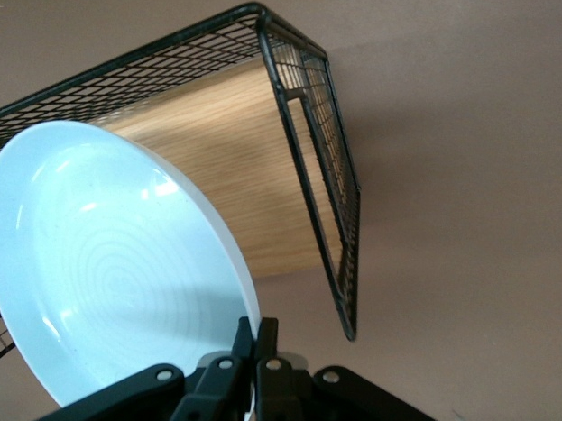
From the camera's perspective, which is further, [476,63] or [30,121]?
[476,63]

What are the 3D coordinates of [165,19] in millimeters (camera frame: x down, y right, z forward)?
(-207, -125, 378)

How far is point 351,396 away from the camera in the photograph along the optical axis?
0.100 metres

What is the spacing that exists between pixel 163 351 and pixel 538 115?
0.384 metres

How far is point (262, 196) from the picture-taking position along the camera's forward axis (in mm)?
250

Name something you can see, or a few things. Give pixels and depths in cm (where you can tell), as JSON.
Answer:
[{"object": "plate", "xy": [111, 267], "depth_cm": 18.7}, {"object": "basket", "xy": [313, 176]}]

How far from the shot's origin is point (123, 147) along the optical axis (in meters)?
0.153

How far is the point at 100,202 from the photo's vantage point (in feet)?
0.572

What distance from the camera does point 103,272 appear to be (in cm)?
19.0

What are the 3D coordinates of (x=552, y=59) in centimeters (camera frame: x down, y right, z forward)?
(-13.9, 24.8, 31.6)

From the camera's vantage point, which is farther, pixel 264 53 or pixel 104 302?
pixel 104 302

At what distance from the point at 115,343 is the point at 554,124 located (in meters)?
0.417

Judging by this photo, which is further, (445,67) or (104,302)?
(445,67)

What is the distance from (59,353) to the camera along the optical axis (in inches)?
8.26

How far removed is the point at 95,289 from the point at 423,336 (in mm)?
402

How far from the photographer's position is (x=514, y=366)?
17.11 inches

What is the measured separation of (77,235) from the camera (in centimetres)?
18.9

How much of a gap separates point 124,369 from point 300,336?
322 mm
